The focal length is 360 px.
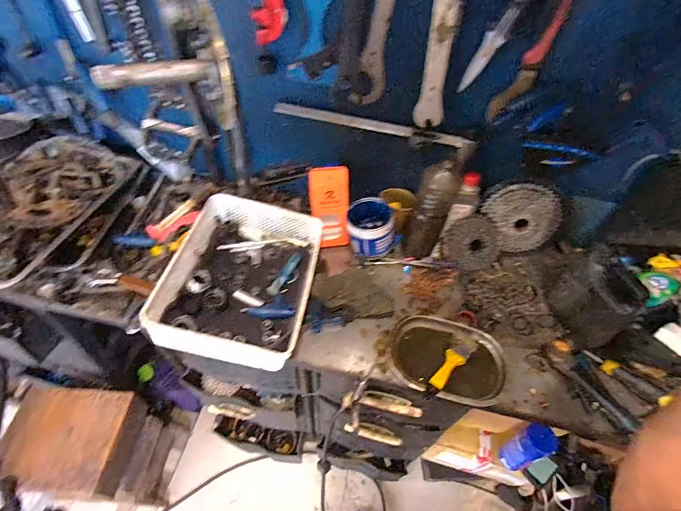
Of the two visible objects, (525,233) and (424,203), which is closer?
(424,203)

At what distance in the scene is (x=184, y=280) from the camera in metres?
0.67

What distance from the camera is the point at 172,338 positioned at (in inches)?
22.65

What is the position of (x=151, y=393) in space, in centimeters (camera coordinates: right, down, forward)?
(-68.3, 49.9, 129.4)

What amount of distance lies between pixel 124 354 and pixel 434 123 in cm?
120.2

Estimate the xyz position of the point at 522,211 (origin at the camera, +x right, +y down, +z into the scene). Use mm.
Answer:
(376, -91, 744)

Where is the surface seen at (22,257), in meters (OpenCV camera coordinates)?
(-0.612, 0.004, 0.691)

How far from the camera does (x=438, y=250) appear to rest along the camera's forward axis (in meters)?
0.81

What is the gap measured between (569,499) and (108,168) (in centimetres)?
144.7

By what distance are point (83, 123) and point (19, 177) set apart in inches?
6.58

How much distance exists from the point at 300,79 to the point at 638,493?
2.424ft

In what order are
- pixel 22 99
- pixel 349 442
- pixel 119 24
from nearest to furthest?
pixel 119 24 → pixel 22 99 → pixel 349 442

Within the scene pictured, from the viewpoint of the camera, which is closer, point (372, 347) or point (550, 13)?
point (550, 13)

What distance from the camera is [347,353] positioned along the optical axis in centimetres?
68.8

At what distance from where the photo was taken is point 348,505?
121.9cm

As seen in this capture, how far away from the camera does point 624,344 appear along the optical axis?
26.53 inches

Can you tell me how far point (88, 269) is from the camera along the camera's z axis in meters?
0.76

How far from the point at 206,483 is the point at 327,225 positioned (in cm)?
108.9

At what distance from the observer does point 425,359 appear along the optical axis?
0.68 m

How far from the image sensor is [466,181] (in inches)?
29.46

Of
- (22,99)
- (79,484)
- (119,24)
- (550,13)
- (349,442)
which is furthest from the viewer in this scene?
(349,442)

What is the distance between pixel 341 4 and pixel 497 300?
0.63m
